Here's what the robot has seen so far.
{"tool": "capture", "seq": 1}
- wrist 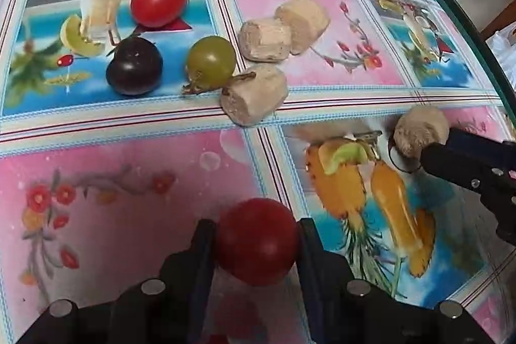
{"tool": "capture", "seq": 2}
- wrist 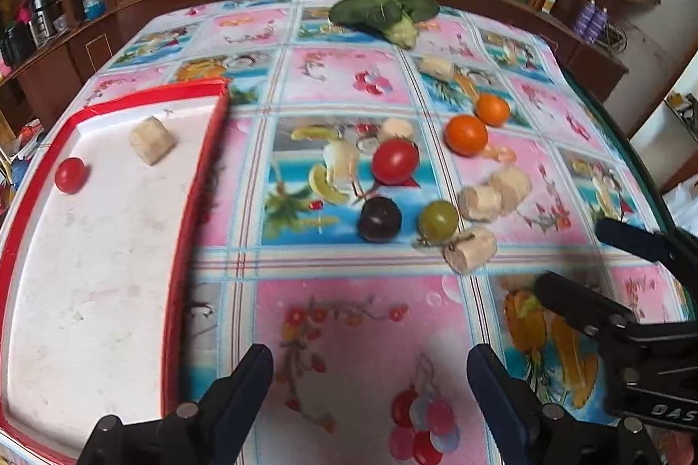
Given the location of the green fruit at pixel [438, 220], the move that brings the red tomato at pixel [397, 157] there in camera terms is 23 mm to the right, 43 mm down and 12 mm back.
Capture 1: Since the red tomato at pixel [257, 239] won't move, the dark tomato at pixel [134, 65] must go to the right in the image to meet it.
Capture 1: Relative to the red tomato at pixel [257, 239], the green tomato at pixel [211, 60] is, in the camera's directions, 21 mm to the left, 71 mm up and 40 mm forward.
